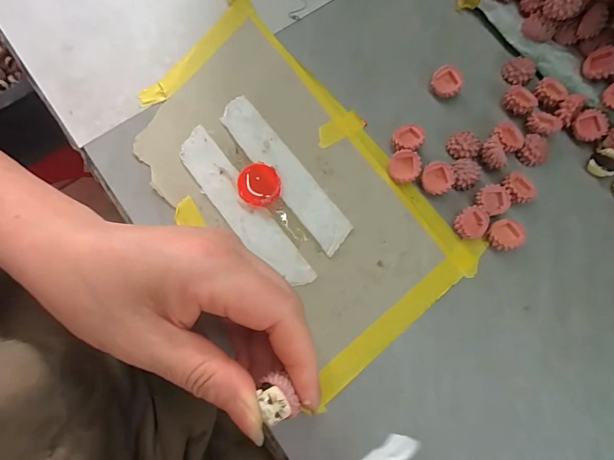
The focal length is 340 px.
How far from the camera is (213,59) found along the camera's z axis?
0.236 metres

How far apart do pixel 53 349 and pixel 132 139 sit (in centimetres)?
12.9

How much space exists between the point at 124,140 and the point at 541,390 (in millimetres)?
290

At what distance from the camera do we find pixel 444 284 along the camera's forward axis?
20.4cm

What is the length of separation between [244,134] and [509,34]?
0.653 ft

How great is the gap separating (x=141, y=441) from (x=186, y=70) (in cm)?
29.1

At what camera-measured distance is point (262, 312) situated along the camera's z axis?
137 mm

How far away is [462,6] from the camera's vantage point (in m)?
0.251

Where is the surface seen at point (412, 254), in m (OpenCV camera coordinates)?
(0.064, 0.015, 0.207)

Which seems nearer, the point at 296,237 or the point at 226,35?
the point at 296,237

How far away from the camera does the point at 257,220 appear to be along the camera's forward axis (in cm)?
20.8

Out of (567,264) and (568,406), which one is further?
(567,264)

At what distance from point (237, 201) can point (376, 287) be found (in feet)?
0.325

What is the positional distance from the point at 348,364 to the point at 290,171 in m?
0.120

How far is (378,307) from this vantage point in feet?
0.657

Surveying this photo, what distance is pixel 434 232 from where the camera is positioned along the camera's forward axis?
0.212 metres

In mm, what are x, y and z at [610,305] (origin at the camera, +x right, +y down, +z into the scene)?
(182, 45, 204)

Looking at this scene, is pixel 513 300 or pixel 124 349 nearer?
pixel 124 349

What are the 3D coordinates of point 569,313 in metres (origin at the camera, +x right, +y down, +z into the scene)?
(0.156, 0.050, 0.202)

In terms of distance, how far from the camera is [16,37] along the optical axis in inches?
9.17

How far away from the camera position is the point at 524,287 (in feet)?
0.678

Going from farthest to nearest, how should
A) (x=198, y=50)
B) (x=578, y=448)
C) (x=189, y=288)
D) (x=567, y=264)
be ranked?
(x=198, y=50) → (x=567, y=264) → (x=578, y=448) → (x=189, y=288)

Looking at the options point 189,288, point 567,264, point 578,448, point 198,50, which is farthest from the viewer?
point 198,50
